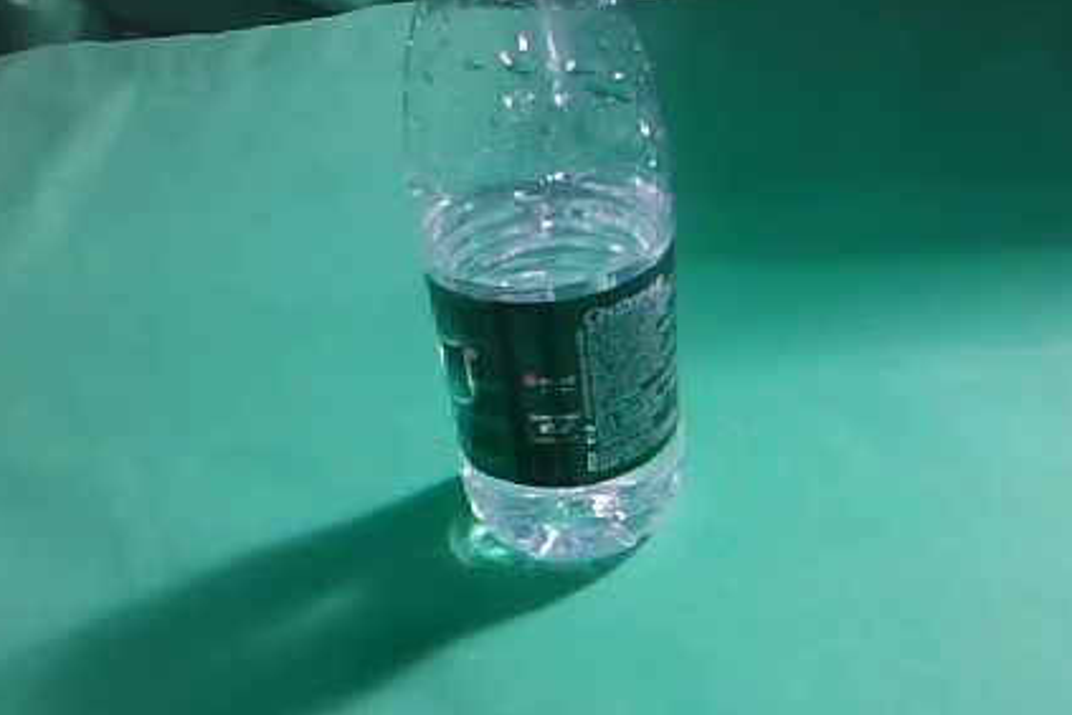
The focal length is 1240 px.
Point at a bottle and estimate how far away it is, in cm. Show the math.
Pixel: (536, 145)
Edges: (424, 264), (673, 239)
Size in the image = √((673 − 424)² + (264 − 239)²) = 250 px
Actual size ≈ 5.8 cm
Distance = focal length × actual size / size in the image = 1240 × 5.8 / 250 = 28.8 cm
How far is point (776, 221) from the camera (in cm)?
47.7
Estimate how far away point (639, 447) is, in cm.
31.1
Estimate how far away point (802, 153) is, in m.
0.52
